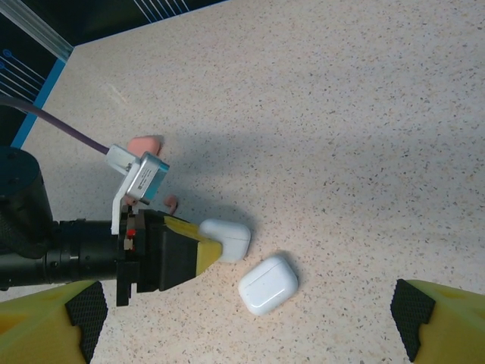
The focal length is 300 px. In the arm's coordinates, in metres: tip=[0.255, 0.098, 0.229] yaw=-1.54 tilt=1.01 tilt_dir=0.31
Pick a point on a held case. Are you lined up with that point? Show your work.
Held case: pixel (225, 238)
Spot straight below the gripper: (344, 325)
Error right in the picture ≈ -0.105 m
Error up in the picture ≈ 0.086 m
Picture right, in the arm's axes = (cos(yaw), sin(yaw)) = (cos(-1.54), sin(-1.54)) = (0.031, -1.000)
Picture up, in the arm's axes = (-sin(yaw), cos(yaw)) = (1.000, 0.031)
Move = error right × picture right + error up × picture up = -0.105 × (0.031, -1.000) + 0.086 × (1.000, 0.031) = (0.083, 0.108) m
New position = tip + move = (0.255, 0.098) + (0.083, 0.108) = (0.338, 0.206) m
Distance to move = √(0.083² + 0.108²) = 0.136 m
Lined up (within 0.02 m)? 0.136 ≥ 0.02, so no
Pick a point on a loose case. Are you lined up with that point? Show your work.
Loose case: pixel (268, 284)
Spot straight below the gripper: (344, 325)
Error right in the picture ≈ -0.065 m
Error up in the picture ≈ 0.038 m
Picture right, in the arm's axes = (cos(yaw), sin(yaw)) = (cos(-1.54), sin(-1.54)) = (0.031, -1.000)
Picture up, in the arm's axes = (-sin(yaw), cos(yaw)) = (1.000, 0.031)
Move = error right × picture right + error up × picture up = -0.065 × (0.031, -1.000) + 0.038 × (1.000, 0.031) = (0.036, 0.066) m
New position = tip + move = (0.255, 0.098) + (0.036, 0.066) = (0.291, 0.164) m
Distance to move = √(0.036² + 0.066²) = 0.075 m
Lined up (within 0.02 m)? 0.075 ≥ 0.02, so no
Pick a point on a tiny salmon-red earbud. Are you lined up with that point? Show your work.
Tiny salmon-red earbud: pixel (172, 202)
Spot straight below the gripper: (344, 325)
Error right in the picture ≈ -0.204 m
Error up in the picture ≈ 0.159 m
Picture right, in the arm's axes = (cos(yaw), sin(yaw)) = (cos(-1.54), sin(-1.54)) = (0.031, -1.000)
Picture up, in the arm's axes = (-sin(yaw), cos(yaw)) = (1.000, 0.031)
Move = error right × picture right + error up × picture up = -0.204 × (0.031, -1.000) + 0.159 × (1.000, 0.031) = (0.153, 0.209) m
New position = tip + move = (0.255, 0.098) + (0.153, 0.209) = (0.408, 0.307) m
Distance to move = √(0.153² + 0.209²) = 0.259 m
Lined up (within 0.02 m)? 0.259 ≥ 0.02, so no
